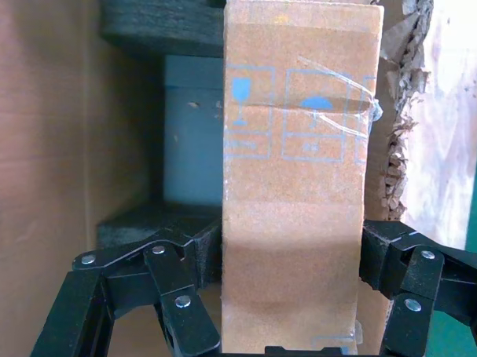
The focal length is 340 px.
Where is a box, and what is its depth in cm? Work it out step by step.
Location: (295, 196)
Opposite edges: (223, 176), (365, 177)
Apparent span = √((365 - 223)² + (177 - 176)²) = 142 px
Real span ≈ 5.0 cm
Distance from the camera = focal length · real span / apparent span = 340 · 5.0 / 142 = 12.0 cm
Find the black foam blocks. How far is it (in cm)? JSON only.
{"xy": [159, 27], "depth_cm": 35.8}
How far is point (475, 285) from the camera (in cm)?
10.1
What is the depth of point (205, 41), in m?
0.36
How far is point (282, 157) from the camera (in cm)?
12.1
